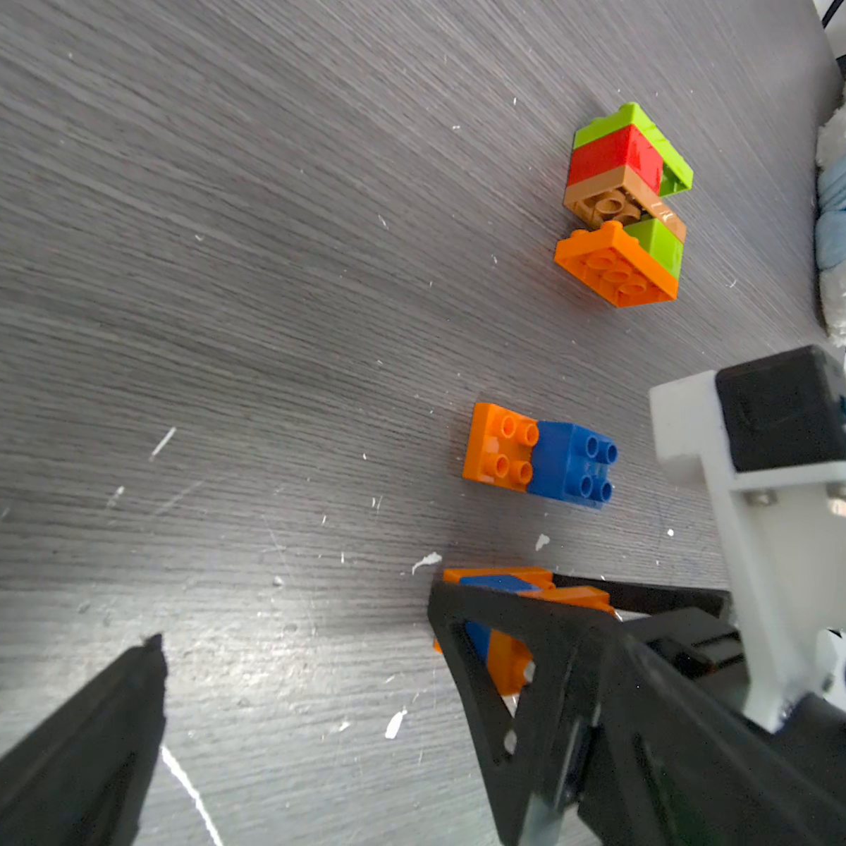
Splitting the image down the middle and listing items per half, on which half's list, right or left, does the lego at column 572, row 453 appear? Right.
If the camera pans right, will the lego at column 572, row 453 drift toward the middle of the frame? Yes.
